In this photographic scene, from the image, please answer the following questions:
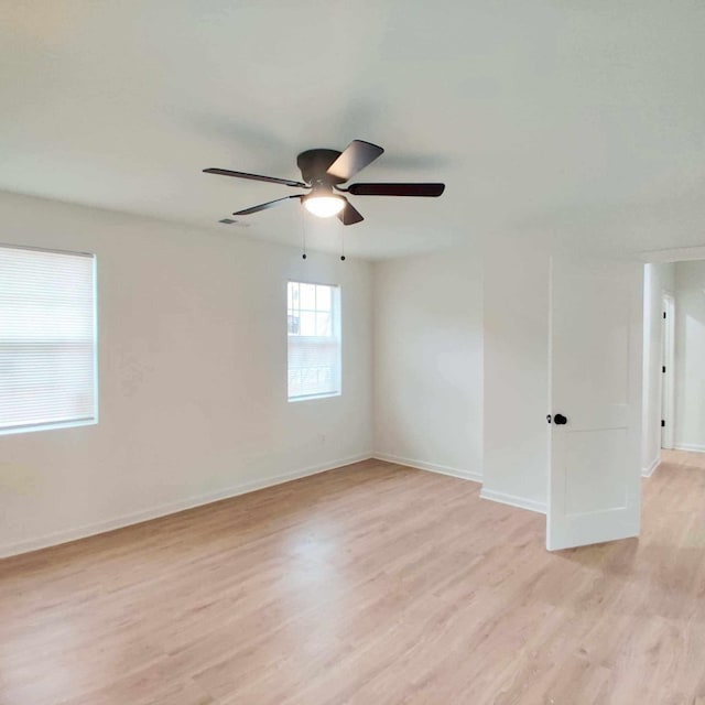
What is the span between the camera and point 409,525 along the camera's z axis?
3656 mm

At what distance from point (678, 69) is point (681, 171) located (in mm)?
1135

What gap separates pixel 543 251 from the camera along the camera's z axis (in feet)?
13.0

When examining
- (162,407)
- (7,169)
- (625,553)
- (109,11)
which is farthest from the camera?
(162,407)

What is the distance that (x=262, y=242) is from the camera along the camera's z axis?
4.54 meters

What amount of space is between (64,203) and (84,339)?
1012 millimetres

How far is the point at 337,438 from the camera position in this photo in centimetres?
538

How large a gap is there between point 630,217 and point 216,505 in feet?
13.8

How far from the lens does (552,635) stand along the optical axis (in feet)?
7.52

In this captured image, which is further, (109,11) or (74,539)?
(74,539)

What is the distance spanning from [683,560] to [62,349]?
4665 mm

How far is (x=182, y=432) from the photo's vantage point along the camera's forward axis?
3998mm

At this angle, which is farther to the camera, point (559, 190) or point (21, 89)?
point (559, 190)

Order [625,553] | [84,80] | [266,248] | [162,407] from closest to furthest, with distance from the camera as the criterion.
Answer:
[84,80], [625,553], [162,407], [266,248]

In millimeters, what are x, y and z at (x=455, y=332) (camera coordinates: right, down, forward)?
(1132, -224, 4953)

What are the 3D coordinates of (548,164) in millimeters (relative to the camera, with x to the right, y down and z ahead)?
(1083, -1041, 2496)

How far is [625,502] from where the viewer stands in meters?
3.40

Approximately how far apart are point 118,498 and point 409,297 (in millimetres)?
3591

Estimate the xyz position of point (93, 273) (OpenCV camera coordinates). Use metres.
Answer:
(-2.01, -0.61, 3.49)

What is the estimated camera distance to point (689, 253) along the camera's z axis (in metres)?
3.71

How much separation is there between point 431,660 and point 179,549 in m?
1.98

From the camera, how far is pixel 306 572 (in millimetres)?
2920
